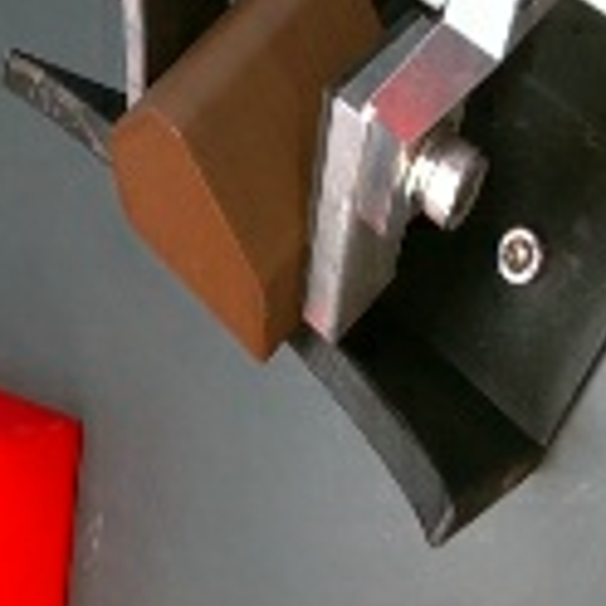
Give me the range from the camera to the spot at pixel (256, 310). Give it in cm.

Roughly 13.3 cm.

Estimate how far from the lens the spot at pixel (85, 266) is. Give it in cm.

Roughly 25.0 cm.

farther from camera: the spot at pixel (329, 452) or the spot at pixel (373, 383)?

The spot at pixel (329, 452).

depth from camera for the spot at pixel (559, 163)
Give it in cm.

Roughly 17.9 cm.

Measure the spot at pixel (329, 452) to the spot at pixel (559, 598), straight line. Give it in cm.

Roughly 6.2 cm.

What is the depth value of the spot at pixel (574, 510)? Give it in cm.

Roughly 18.2 cm.

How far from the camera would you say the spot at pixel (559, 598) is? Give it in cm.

Roughly 18.3 cm.

